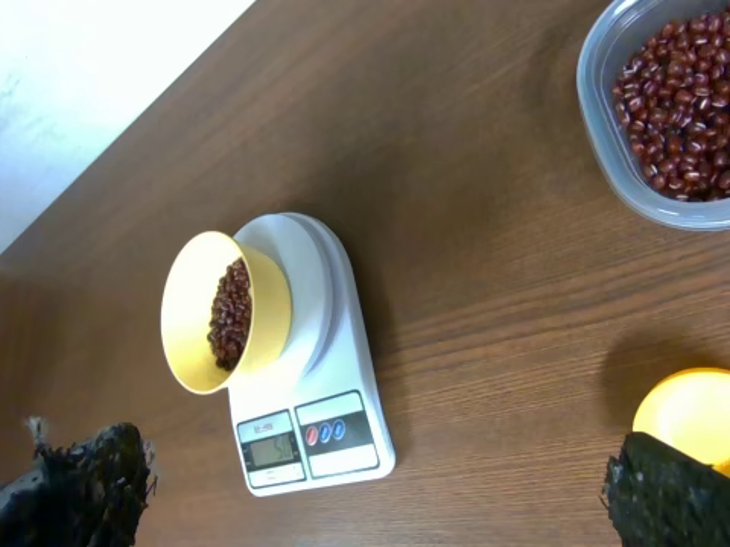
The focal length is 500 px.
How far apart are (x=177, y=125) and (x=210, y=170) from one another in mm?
106

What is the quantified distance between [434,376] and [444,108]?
0.193m

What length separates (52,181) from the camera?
2.508ft

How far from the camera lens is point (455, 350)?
0.329m

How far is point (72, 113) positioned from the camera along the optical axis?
63.6 centimetres

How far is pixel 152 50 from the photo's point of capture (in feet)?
1.858

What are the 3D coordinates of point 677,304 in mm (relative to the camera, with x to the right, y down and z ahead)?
(164, 16, 250)

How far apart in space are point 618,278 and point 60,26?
580 millimetres

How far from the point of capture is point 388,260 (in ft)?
1.225

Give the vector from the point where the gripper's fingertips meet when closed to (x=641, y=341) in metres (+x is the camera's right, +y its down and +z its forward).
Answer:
(0.145, 0.002, 0.164)

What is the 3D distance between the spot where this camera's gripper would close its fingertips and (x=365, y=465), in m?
0.267

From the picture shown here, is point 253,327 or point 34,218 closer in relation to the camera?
point 253,327

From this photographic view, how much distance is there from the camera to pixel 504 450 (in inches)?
11.78

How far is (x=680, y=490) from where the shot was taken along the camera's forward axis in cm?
7.3

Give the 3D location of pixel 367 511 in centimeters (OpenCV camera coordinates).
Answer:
(0.2, 17.3, 35.8)

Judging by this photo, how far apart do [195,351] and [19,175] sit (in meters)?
0.538

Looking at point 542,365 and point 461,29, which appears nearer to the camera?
point 542,365

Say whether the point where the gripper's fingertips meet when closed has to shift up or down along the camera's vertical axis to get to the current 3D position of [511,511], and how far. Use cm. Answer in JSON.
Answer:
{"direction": "down", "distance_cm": 10.8}

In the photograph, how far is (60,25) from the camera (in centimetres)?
51.6

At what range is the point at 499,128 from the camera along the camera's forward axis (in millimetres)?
329

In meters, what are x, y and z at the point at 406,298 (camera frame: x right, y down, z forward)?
(0.031, 0.018, 0.358)

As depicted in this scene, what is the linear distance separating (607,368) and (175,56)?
561 millimetres

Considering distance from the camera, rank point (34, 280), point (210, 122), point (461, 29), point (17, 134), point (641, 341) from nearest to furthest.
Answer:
point (641, 341) → point (461, 29) → point (210, 122) → point (17, 134) → point (34, 280)

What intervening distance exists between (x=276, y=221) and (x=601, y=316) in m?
0.249

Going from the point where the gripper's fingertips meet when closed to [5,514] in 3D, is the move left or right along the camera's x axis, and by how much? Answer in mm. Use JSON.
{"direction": "left", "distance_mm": 49}

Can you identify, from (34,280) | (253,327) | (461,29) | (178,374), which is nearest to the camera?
(253,327)

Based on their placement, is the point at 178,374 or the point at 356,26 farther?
the point at 356,26
